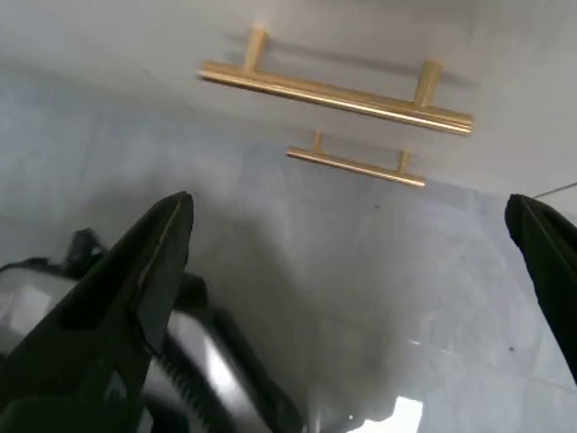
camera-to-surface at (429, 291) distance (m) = 0.588
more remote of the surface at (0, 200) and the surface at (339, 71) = surface at (0, 200)
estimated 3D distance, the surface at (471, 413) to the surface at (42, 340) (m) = 0.650
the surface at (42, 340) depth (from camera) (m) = 0.078
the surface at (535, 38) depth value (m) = 0.167
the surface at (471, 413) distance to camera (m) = 0.584
